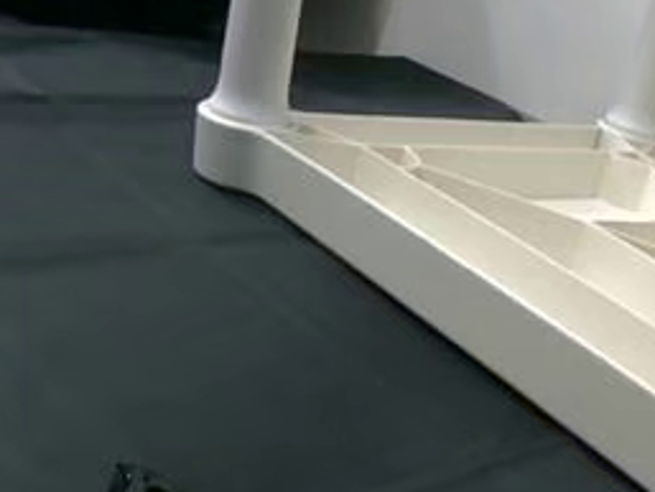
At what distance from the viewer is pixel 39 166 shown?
507 millimetres

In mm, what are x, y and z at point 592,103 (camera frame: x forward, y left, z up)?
(794, -205, 109)

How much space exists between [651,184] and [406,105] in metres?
0.20

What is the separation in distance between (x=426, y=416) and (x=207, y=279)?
117mm

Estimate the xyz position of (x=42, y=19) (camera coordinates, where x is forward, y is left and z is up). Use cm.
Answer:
(89.9, 22.5, 17.8)

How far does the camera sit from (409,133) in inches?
24.40

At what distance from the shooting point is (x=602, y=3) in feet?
2.57

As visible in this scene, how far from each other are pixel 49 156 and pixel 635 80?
421 mm

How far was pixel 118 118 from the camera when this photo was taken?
600 millimetres

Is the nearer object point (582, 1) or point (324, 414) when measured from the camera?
point (324, 414)

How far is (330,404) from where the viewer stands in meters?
0.36

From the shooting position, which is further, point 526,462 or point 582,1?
point 582,1

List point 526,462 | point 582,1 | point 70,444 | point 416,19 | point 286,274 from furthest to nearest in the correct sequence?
point 416,19, point 582,1, point 286,274, point 526,462, point 70,444

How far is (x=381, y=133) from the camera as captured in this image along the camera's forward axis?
60.7 cm

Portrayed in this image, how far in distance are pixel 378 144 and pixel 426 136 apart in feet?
0.23

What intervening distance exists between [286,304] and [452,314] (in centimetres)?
6.8

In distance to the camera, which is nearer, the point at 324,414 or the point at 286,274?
the point at 324,414

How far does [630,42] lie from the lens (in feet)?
2.51

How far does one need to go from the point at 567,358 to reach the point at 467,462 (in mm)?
65

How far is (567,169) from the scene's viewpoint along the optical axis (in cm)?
66.0

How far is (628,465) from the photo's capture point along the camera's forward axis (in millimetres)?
351

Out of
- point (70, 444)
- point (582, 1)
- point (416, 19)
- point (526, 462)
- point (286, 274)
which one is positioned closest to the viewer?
point (70, 444)

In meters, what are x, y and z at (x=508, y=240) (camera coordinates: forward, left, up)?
(0.469, -0.083, 0.002)
